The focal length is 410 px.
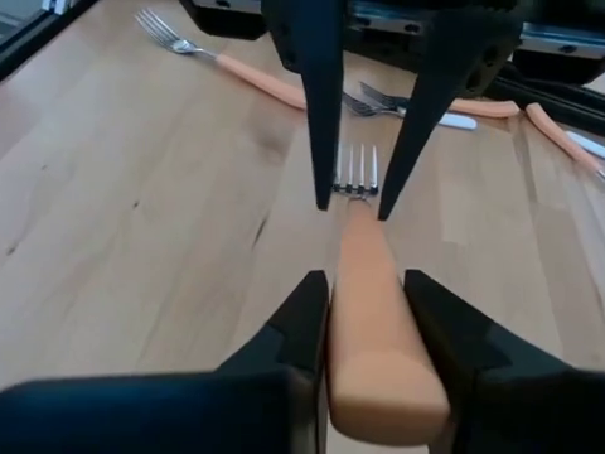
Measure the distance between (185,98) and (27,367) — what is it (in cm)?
24.0

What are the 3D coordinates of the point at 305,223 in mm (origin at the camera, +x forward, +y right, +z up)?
(308, 3, 2)

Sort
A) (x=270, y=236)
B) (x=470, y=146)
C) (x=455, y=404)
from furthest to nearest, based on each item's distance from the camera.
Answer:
(x=470, y=146) → (x=270, y=236) → (x=455, y=404)

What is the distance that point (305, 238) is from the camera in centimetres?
30.0

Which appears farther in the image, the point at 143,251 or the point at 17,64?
the point at 17,64

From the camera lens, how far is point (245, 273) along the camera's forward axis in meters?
0.273

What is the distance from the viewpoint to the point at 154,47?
0.397 m

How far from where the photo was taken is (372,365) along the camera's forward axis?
66 mm

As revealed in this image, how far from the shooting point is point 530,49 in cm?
16.3

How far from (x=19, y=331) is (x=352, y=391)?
8.94 inches

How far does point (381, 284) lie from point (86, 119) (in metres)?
0.313

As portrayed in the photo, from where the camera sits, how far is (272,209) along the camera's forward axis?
1.016 ft

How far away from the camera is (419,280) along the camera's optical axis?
9.7 centimetres

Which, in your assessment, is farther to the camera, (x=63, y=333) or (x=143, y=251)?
(x=143, y=251)

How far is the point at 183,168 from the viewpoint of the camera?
1.036 ft

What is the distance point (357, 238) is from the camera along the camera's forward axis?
0.122 m

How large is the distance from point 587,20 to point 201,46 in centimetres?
35.3

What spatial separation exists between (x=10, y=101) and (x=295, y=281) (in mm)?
259

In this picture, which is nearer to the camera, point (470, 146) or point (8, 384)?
point (8, 384)

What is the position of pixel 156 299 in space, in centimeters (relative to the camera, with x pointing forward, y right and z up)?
(24.9, -8.7, -4.3)

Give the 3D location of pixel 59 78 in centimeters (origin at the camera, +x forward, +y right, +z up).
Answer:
(34.6, -20.1, 12.3)

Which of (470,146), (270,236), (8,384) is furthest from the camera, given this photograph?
(470,146)

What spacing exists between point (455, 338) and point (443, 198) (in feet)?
1.017
